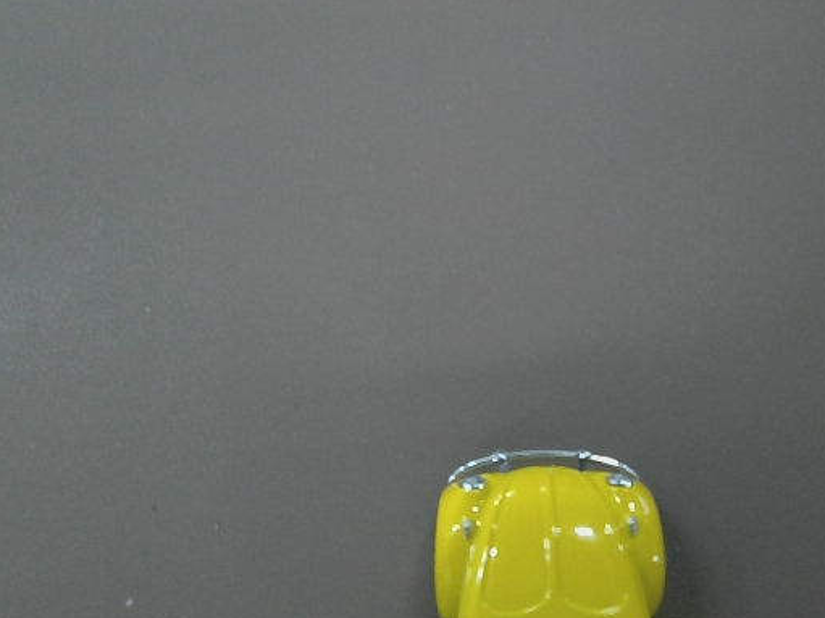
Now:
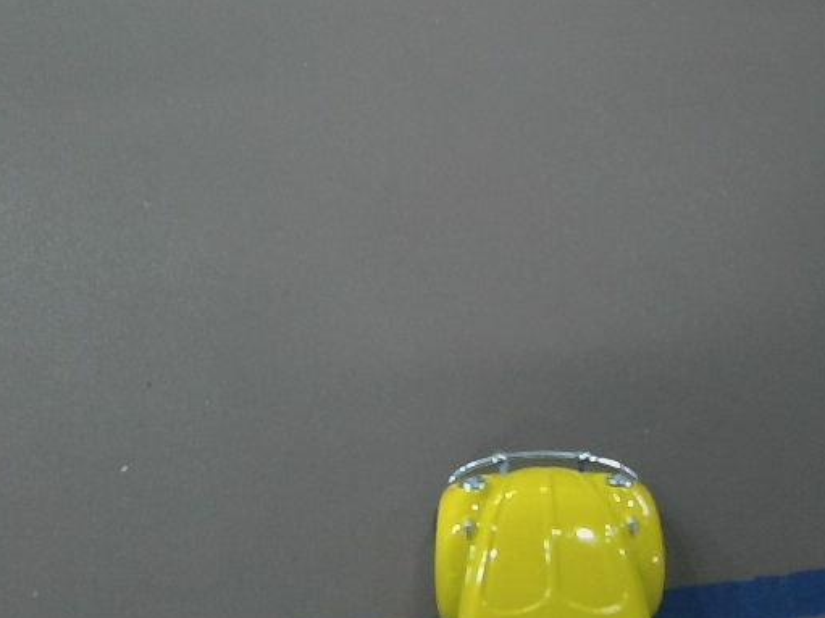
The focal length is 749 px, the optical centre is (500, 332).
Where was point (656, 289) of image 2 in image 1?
[682, 391]
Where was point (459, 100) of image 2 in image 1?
[472, 190]
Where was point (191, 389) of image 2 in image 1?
[199, 510]
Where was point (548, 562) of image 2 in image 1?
moved
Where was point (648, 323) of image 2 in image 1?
[675, 428]
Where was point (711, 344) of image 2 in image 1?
[741, 450]
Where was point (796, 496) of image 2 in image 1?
out of view
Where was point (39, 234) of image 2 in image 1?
[37, 342]
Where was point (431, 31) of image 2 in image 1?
[442, 115]
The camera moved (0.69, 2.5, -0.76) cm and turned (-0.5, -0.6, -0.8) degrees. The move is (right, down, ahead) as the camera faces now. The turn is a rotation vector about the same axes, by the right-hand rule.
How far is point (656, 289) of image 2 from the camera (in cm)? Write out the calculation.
Match in image 1: (682, 391)
Lens distortion: small
With the camera's turn undone = (682, 391) rotated by (0.5, 0.6, 0.8) degrees = (689, 387)
Shift in y = 387 - 289 = 98 px
Pixels from centre = 387 - 332 = 55 px
Depth = (focal length × move down - pixels from centre × move ahead) / shift = (749 × 2.5 - 55 × (-0.76)) / 98 = (1872.5 - (-41.8)) / 98 = 1914.3 / 98 = 19.5 cm
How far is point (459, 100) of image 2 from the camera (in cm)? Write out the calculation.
Match in image 1: (472, 190)
Lens distortion: small
With the camera's turn undone = (472, 190) rotated by (0.5, 0.6, 0.8) degrees = (482, 183)
Shift in y = 183 - 100 = 83 px
Pixels from centre = 183 - 332 = -149 px
Depth = (focal length × move down - pixels from centre × move ahead) / shift = (749 × 2.5 - (-149) × (-0.76)) / 83 = (1872.5 - 113.24) / 83 = 1759.26 / 83 = 21.2 cm
